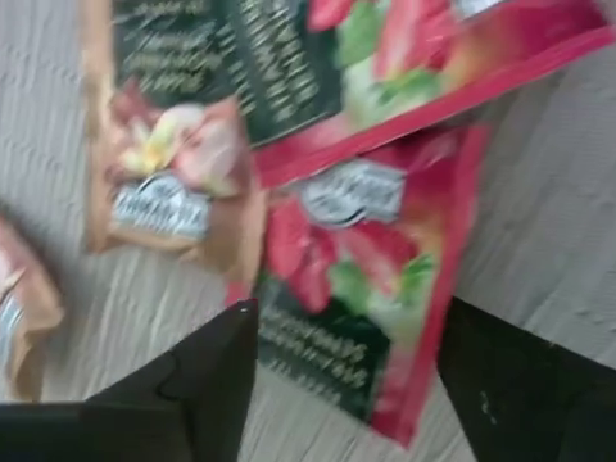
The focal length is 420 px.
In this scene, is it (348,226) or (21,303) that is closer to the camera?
(348,226)

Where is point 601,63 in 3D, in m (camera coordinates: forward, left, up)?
(0.088, -0.062, 0.035)

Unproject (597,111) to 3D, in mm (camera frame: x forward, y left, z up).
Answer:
(90, -62, 26)

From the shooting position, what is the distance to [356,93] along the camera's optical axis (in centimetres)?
9.3

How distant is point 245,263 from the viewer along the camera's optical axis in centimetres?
11.5

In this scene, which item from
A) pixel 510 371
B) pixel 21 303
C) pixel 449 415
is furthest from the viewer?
pixel 21 303

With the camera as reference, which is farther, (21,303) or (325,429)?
(21,303)

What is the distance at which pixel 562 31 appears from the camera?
0.077 meters

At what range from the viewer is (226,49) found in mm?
105

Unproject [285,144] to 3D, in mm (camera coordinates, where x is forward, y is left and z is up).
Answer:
(101, 6, 21)

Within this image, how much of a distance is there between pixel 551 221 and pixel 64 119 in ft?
0.483

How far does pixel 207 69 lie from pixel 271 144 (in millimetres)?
28

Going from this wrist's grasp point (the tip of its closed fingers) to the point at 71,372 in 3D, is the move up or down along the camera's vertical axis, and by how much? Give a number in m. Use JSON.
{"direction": "down", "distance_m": 0.037}

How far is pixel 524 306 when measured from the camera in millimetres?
104

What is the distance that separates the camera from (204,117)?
0.364ft

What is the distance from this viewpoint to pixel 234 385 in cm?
8.2

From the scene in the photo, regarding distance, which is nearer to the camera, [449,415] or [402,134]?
[402,134]

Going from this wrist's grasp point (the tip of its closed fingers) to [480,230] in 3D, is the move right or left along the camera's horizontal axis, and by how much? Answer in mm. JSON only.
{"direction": "right", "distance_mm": 34}

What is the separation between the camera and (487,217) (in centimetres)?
10.2

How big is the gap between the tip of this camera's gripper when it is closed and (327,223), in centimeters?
2.5

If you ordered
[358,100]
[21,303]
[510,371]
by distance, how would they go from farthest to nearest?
1. [21,303]
2. [358,100]
3. [510,371]

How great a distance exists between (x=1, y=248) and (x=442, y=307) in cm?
15.8

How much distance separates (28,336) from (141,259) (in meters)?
0.057

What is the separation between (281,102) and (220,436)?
0.241ft

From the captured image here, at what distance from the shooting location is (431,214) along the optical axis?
0.088 m

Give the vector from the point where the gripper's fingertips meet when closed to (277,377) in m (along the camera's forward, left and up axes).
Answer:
(0.021, 0.018, -0.026)

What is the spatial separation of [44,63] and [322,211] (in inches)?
4.29
